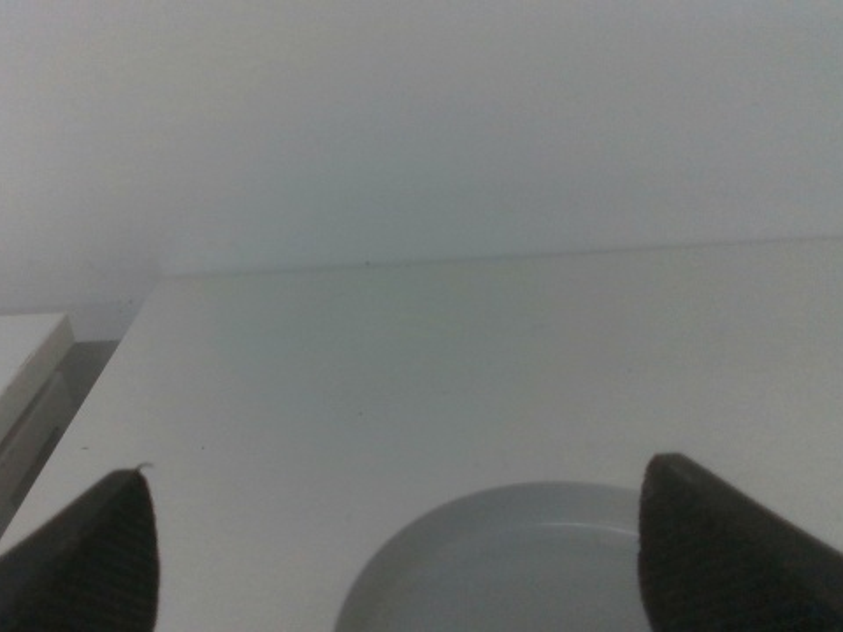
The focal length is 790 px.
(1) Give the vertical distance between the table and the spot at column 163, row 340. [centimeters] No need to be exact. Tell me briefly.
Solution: Its height is 0 cm.
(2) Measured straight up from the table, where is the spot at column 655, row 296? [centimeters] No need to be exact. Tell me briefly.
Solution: It's 0 cm up.
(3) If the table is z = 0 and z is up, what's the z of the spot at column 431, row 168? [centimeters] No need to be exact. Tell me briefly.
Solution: Its height is 8 cm.
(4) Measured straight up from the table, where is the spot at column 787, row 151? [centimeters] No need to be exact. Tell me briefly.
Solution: Its height is 7 cm.
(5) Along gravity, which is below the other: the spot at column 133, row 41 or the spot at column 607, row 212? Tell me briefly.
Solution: The spot at column 607, row 212 is lower.
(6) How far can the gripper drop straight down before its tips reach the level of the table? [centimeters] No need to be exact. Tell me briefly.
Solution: The tips are 18 cm up.
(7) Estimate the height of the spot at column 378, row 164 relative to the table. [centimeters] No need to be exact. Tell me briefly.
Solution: Its height is 8 cm.
